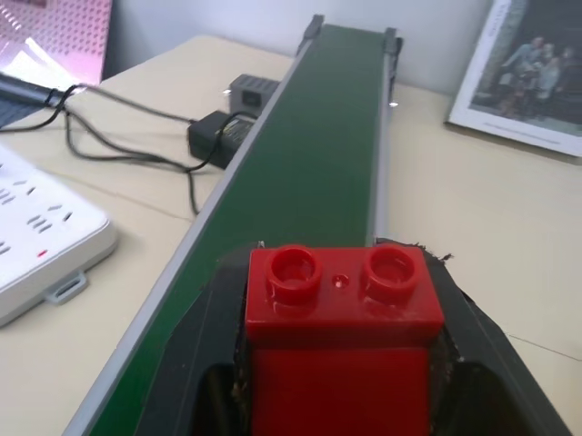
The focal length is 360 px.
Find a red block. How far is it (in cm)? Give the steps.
Position in the image: (344, 322)
Edges: (248, 340), (432, 340)
Size in the image = 432 - 248 = 184 px
Real size ~ 3.4 cm
Depth = focal length * real size / size in the image = 360 * 3.4 / 184 = 6.7 cm
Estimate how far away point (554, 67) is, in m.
0.408
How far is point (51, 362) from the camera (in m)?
0.200
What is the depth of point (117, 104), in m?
0.424
